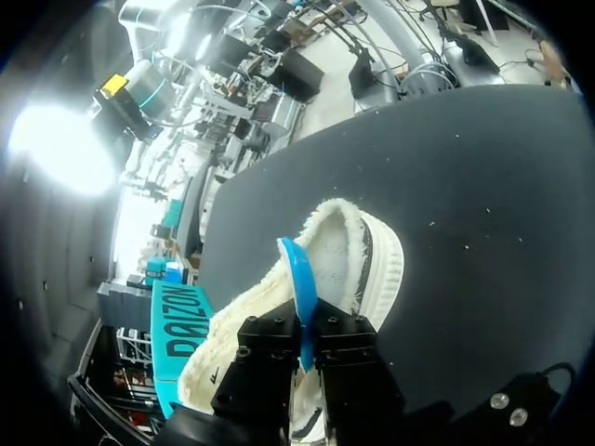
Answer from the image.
farther target (the spot at pixel (241, 113), the insole near (299, 280))	spot at pixel (241, 113)
the spot at pixel (374, 267) distance from lens (metres)	0.114
the spot at pixel (301, 183) depth (metres)	0.252
